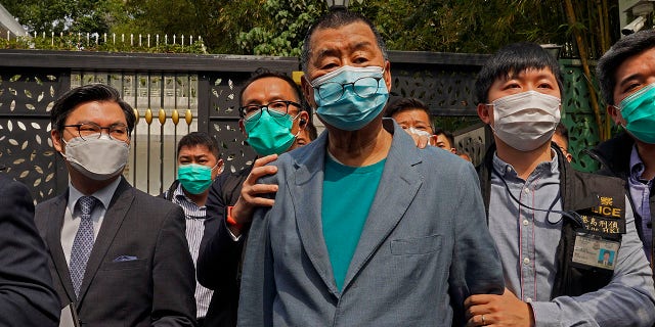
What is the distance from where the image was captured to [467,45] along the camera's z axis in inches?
473

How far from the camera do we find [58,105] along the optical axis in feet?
10.5

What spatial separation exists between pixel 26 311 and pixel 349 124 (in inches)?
42.2

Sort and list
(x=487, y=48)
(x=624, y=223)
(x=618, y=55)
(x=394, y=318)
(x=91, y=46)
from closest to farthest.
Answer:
(x=394, y=318) → (x=624, y=223) → (x=618, y=55) → (x=91, y=46) → (x=487, y=48)

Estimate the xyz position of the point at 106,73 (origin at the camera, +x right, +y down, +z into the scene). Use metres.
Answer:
(-2.06, -0.85, 6.35)

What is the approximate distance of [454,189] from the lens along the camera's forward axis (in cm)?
195

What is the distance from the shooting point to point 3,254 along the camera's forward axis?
6.27 ft

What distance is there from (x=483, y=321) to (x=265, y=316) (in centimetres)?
62

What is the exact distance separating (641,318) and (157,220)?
192 cm

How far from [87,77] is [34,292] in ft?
15.7

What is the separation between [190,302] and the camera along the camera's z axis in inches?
113

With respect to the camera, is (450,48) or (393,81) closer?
(393,81)

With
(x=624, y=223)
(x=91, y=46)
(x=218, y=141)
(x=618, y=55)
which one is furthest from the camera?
(x=91, y=46)

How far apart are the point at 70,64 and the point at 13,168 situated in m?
1.06

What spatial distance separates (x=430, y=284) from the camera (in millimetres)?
1850

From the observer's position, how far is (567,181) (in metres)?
2.49

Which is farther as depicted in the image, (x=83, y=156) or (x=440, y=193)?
(x=83, y=156)

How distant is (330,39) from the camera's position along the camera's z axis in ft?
6.93

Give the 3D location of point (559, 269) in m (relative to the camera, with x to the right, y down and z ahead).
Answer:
(0.81, 0.37, 2.38)

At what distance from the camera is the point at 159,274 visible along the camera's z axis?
2812 millimetres

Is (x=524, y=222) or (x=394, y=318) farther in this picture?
(x=524, y=222)

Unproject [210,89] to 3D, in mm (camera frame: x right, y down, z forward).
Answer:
(-1091, -691, 6332)

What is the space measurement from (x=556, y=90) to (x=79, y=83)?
480 centimetres
